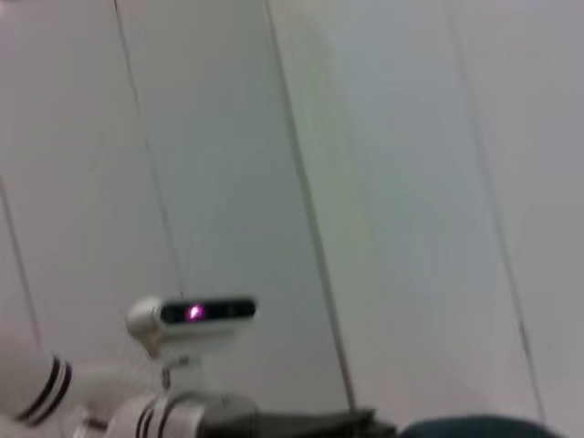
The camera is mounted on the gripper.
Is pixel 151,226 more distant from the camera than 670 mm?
yes
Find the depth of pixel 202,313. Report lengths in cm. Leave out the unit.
40.7
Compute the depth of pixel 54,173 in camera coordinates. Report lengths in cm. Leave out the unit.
132.0
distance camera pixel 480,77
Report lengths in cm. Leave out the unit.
56.6
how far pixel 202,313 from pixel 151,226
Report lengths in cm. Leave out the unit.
97.5
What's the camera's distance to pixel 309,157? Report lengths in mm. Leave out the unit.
1247
